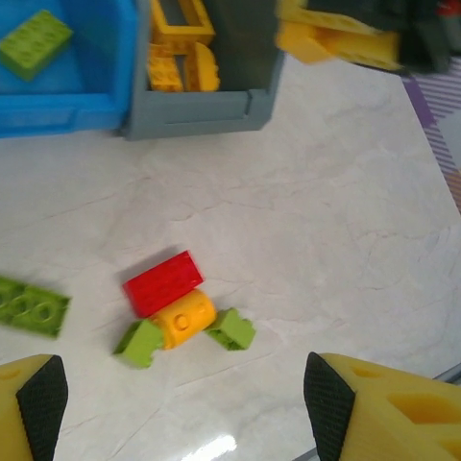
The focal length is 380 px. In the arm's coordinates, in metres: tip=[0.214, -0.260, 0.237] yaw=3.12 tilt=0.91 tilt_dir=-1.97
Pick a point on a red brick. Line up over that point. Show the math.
Red brick: at (164, 281)
Going straight down, the gripper lands at: (55, 377)
Offset right in the image ≈ 0.076 m
Offset up in the image ≈ 0.074 m
Image right, in the arm's axes = (cos(yaw), sin(yaw)) = (cos(3.12), sin(3.12)) = (-1.000, 0.022)
Image up, in the arm's axes = (-sin(yaw), cos(yaw)) = (-0.022, -1.000)
Move = offset right × image right + offset up × image up = 0.076 × (-1.000, 0.022) + 0.074 × (-0.022, -1.000) = (-0.078, -0.072) m
Target = tip + move = (0.214, -0.260) + (-0.078, -0.072) = (0.136, -0.332) m
Distance to move = √((-0.078)² + (-0.072)²) = 0.106 m
Already lined up (within 0.02 m)? 0.106 ≥ 0.02, so no
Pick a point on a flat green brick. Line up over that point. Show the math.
Flat green brick: at (19, 304)
Going straight down, the gripper lands at: (55, 377)
Offset right in the image ≈ -0.032 m
Offset up in the image ≈ 0.047 m
Image right, in the arm's axes = (cos(yaw), sin(yaw)) = (cos(3.12), sin(3.12)) = (-1.000, 0.022)
Image up, in the arm's axes = (-sin(yaw), cos(yaw)) = (-0.022, -1.000)
Move = offset right × image right + offset up × image up = -0.032 × (-1.000, 0.022) + 0.047 × (-0.022, -1.000) = (0.031, -0.048) m
Target = tip + move = (0.214, -0.260) + (0.031, -0.048) = (0.245, -0.308) m
Distance to move = √(0.031² + (-0.048)²) = 0.057 m
Already lined up (within 0.02 m)? 0.057 ≥ 0.02, so no
